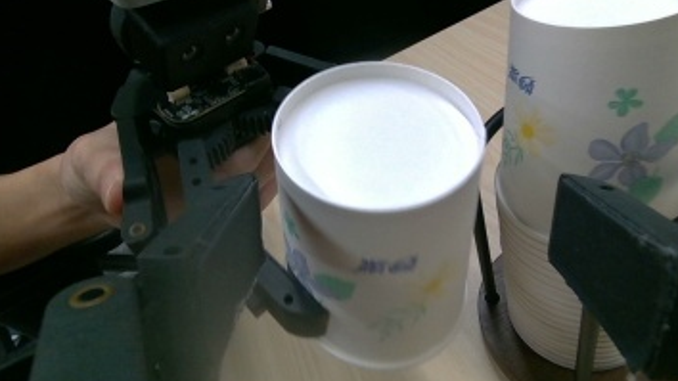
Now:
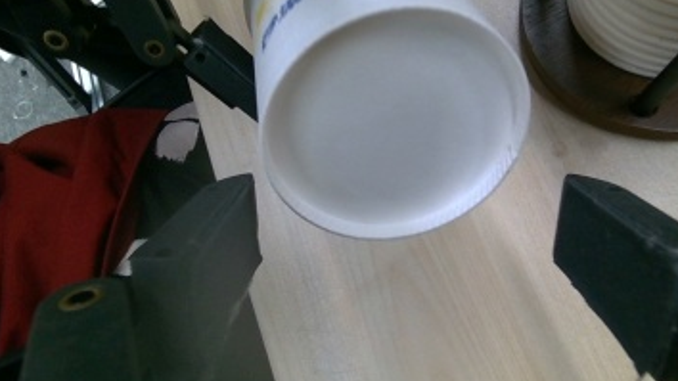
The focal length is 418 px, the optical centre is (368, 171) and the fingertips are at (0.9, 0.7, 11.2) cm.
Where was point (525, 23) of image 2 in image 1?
[486, 334]
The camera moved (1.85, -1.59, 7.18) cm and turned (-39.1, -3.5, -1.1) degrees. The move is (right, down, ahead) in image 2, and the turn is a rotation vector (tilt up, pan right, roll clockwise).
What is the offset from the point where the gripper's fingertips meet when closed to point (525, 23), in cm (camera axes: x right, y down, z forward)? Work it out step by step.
Same point in image 1: (486, 334)
Lens distortion: small, but the point shifts too little to triangulate reliably
Depth by eye ~ 16.2 cm
Right of the camera = (x - centre x) * depth / focal length = (525 - 368) * 16.2 / 418 = 6.1 cm
Down from the camera = (y - centre y) * depth / focal length = (23 - 171) * 16.2 / 418 = -5.7 cm
Offset = (right, down, depth) - fingertips = (6.1, -5.7, 16.2) - (0.9, 0.7, 11.2) = (5.2, -6.4, 5.0) cm
Between the fingers? no
